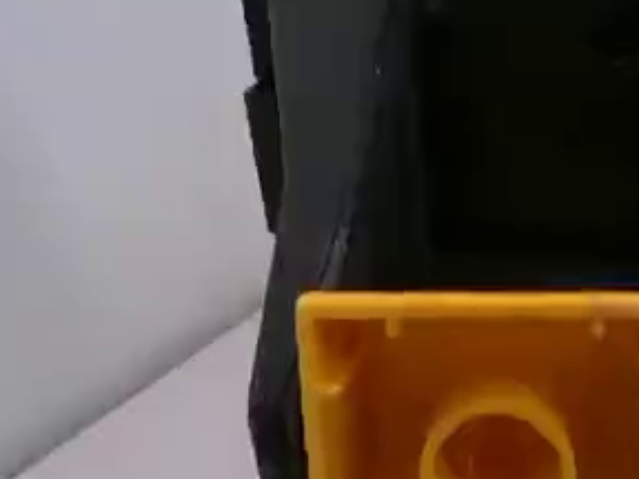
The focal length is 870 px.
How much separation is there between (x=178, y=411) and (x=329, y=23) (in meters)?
0.451

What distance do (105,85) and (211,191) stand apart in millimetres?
119

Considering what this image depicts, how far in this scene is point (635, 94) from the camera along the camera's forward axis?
0.428ft

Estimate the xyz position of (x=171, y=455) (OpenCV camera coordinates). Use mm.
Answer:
(-81, 122, 503)

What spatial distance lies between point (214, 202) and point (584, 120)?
493 millimetres

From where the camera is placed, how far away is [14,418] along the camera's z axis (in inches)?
19.85

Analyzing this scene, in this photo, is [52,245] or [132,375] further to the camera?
[132,375]

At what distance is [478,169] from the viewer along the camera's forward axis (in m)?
0.143

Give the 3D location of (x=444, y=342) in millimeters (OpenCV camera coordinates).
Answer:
(11, 9, 73)

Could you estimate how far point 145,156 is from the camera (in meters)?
0.548

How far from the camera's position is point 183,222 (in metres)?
0.591

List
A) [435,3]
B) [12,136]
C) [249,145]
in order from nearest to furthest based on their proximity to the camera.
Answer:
[435,3]
[12,136]
[249,145]

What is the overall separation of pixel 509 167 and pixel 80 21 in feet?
1.282

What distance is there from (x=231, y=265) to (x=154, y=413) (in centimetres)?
14.0

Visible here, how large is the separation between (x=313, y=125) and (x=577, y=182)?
5.4 cm

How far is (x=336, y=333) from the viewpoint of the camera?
7.4 cm

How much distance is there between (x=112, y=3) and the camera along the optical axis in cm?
50.3

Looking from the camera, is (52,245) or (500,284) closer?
(500,284)

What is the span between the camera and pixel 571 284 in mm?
137

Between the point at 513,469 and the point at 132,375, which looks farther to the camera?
the point at 132,375

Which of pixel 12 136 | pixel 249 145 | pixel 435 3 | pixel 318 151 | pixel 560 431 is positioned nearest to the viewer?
pixel 560 431

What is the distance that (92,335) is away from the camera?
1.779 ft

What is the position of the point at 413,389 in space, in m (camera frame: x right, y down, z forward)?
(0.008, 0.013, 0.075)
